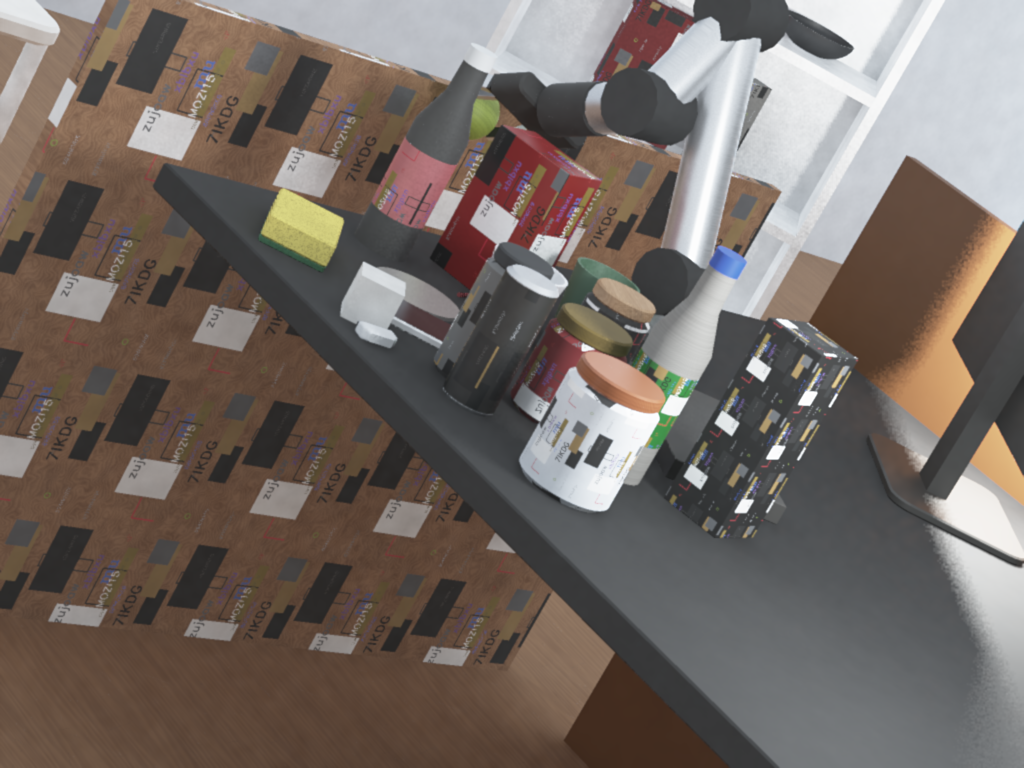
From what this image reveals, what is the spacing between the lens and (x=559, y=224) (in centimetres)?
284.5

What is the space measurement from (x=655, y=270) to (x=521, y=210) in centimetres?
17.0

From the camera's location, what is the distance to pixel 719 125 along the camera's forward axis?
2.899 meters

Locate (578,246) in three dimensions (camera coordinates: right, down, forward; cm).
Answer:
(8.2, -16.9, 340.7)

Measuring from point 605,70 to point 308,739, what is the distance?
1660mm

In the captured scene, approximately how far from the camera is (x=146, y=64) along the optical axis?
287.9 cm

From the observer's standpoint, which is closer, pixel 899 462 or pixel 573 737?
pixel 899 462

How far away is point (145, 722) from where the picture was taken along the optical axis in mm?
3125

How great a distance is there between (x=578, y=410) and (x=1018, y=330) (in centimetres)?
77.8

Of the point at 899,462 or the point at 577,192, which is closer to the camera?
the point at 577,192

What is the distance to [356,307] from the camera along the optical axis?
2570 millimetres

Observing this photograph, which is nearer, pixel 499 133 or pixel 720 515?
pixel 720 515

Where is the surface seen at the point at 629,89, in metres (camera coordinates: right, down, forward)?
(0.122, -0.305, 2.866)

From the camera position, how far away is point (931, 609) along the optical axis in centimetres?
267.1

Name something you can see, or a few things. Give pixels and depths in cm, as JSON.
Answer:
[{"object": "bottle", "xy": [424, 162], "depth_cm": 279.3}]

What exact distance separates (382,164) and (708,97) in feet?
1.417

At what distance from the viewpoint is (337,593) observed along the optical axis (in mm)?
3496

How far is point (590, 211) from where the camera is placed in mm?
3385
